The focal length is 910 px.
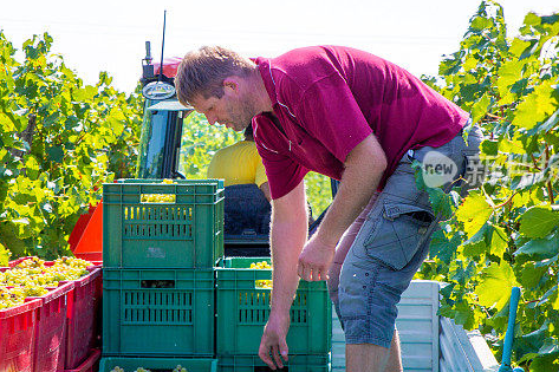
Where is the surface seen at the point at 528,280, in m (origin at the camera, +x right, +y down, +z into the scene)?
(0.61, 0.23, 2.31)

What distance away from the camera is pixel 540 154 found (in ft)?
8.46

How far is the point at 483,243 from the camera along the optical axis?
2.97m

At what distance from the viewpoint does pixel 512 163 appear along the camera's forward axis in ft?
8.17

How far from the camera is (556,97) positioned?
2.20 metres

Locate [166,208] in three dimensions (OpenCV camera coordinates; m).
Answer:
(-0.58, 0.11, 4.61)

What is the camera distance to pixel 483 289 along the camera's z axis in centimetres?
259

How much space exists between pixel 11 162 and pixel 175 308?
6.48ft

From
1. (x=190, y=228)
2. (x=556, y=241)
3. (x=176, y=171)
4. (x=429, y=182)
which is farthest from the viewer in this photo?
(x=176, y=171)

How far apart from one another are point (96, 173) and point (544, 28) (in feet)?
19.7

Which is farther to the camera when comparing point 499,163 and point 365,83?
point 365,83

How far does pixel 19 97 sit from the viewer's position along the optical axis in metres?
6.25

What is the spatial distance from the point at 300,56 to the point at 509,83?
3.40 ft

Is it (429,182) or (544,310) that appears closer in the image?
(544,310)

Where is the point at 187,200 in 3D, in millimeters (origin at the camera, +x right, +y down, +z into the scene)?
(-470, 72, 4620)

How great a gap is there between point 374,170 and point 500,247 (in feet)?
2.39

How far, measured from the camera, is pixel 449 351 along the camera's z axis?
4.18 meters

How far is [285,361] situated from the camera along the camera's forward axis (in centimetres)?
426

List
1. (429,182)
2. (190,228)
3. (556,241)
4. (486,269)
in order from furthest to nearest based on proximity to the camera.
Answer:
(190,228), (429,182), (486,269), (556,241)

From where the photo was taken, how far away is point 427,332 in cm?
488

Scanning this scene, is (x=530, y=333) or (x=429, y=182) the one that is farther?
(x=429, y=182)

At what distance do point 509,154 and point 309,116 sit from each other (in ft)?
3.65

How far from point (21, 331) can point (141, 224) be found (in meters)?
1.08
